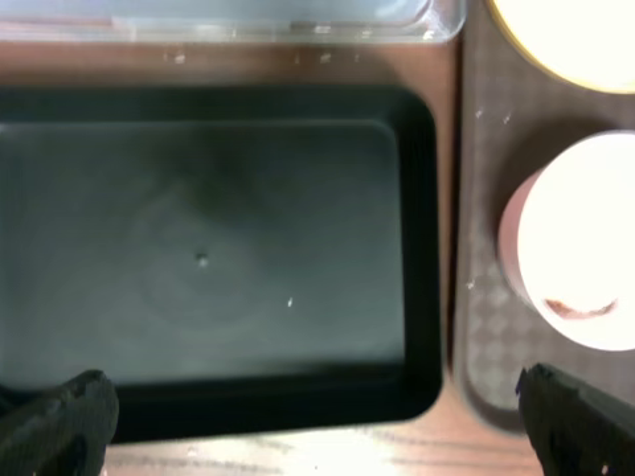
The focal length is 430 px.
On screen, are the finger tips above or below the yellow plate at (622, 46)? Below
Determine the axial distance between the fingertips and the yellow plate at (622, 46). 24.1 centimeters
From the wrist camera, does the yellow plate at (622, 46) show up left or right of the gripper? Right
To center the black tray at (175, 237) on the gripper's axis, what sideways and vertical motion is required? Left 8.2 centimeters, down 4.1 centimeters
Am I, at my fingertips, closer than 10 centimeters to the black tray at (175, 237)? No
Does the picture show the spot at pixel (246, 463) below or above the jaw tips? Below
